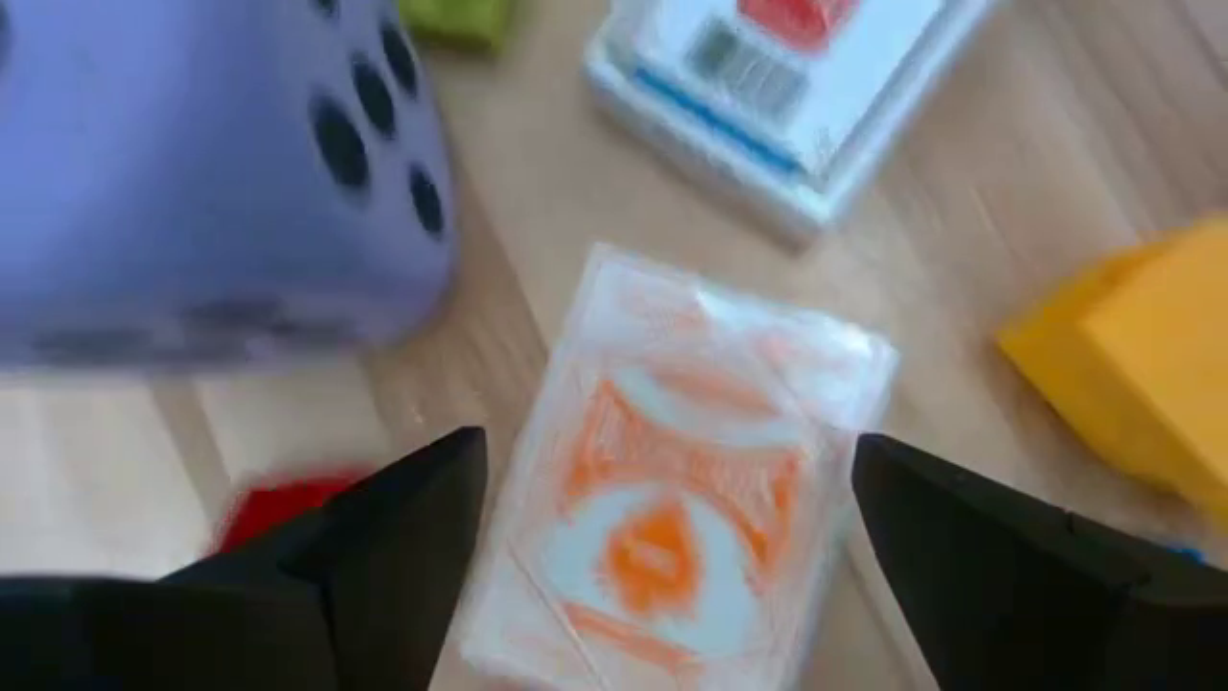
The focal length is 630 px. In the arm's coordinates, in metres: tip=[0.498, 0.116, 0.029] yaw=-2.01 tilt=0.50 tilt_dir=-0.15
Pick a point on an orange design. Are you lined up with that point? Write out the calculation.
Orange design: at (682, 480)
Where the gripper would land: (682, 448)
Offset right in the picture ≈ 0.000 m
Offset up in the picture ≈ -0.007 m
Picture right, in the arm's axes = (cos(yaw), sin(yaw)) = (cos(-2.01), sin(-2.01)) = (-0.425, -0.905)
Picture up, in the arm's axes = (-sin(yaw), cos(yaw)) = (0.905, -0.425)
Move = offset right × picture right + offset up × picture up = 0.000 × (-0.425, -0.905) + (-0.007) × (0.905, -0.425) = (-0.006, 0.003) m
Goal = tip + move = (0.498, 0.116) + (-0.006, 0.003) = (0.492, 0.119) m
Distance to move = √((-0.006)² + 0.003²) = 0.007 m
Lined up (within 0.02 m)? 0.007 < 0.02, so yes
